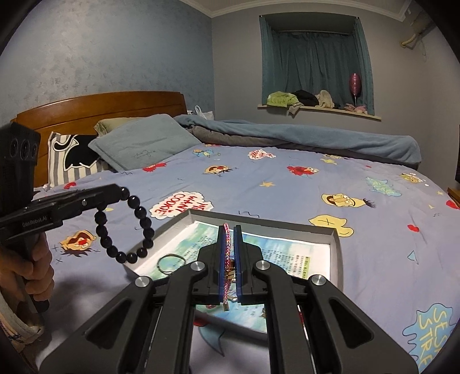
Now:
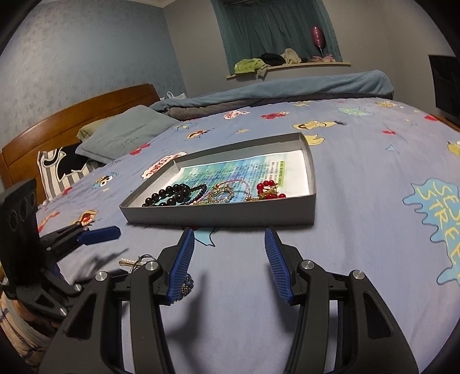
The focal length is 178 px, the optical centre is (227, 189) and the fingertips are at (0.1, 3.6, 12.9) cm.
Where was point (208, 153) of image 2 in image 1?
[230, 218]
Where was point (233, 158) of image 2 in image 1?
[256, 233]
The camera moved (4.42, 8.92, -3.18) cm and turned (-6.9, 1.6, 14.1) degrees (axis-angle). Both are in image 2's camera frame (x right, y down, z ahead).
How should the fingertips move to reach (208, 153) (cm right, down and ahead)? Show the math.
In image 1: (230, 218)
Lens distortion: small
With the camera's turn undone = (230, 218) rotated by (6.9, -1.6, -14.1) degrees = (229, 196)
Disparity in y = 196 - 153 = 43 px
Pixels from centre = 196 - 189 = 7 px
Depth = (focal length · move down - pixels from centre · move ahead) / disparity = (178 · 8.92 - 7 · (-3.18)) / 43 = (1587.76 - (-22.26)) / 43 = 1610.02 / 43 = 37.4 cm
Right of the camera = (x - centre x) · depth / focal length = (208 - 227) · 37.4 / 178 = -4.0 cm
Down from the camera = (y - centre y) · depth / focal length = (153 - 189) · 37.4 / 178 = -7.6 cm
From the fingertips = (right, down, depth) - fingertips = (-4.0, -7.6, 37.4) - (0.1, 3.6, 12.9) = (-4.1, -11.2, 24.5) cm
Between the fingers? no
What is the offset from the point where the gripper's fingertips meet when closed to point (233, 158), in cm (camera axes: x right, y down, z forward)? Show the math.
In image 1: (256, 233)
Lens distortion: small
With the camera's turn undone = (256, 233) rotated by (6.9, -1.6, -14.1) degrees = (257, 203)
Disparity in y = 203 - 158 = 45 px
Pixels from centre = 203 - 189 = 14 px
Depth = (focal length · move down - pixels from centre · move ahead) / disparity = (178 · 8.92 - 14 · (-3.18)) / 45 = (1587.76 - (-44.52)) / 45 = 1632.28 / 45 = 36.3 cm
Right of the camera = (x - centre x) · depth / focal length = (233 - 227) · 36.3 / 178 = 1.2 cm
Down from the camera = (y - centre y) · depth / focal length = (158 - 189) · 36.3 / 178 = -6.3 cm
From the fingertips = (right, down, depth) - fingertips = (1.2, -6.3, 36.3) - (0.1, 3.6, 12.9) = (1.1, -9.9, 23.4) cm
Between the fingers? no
